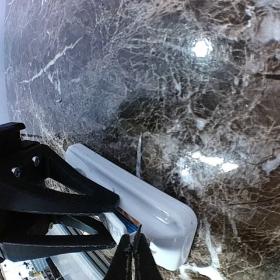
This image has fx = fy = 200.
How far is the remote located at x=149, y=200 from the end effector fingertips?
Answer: Around 0.024 m to the remote located at x=149, y=200.
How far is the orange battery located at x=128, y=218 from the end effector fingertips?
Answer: Around 0.016 m to the orange battery located at x=128, y=218.
